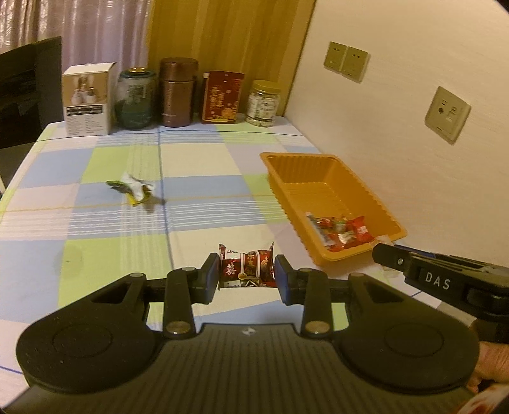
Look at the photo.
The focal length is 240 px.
width check, the small jar vs 0.13 meters: is it wider
Answer: No
the orange tray vs the small jar, which is further away
Answer: small jar
The white box at column 87, row 98 or the brown canister: which one is farther away from the camera?
Answer: brown canister
Which is the more faraway one, the red wrapped candy or the red box at column 222, row 97?
Answer: red box
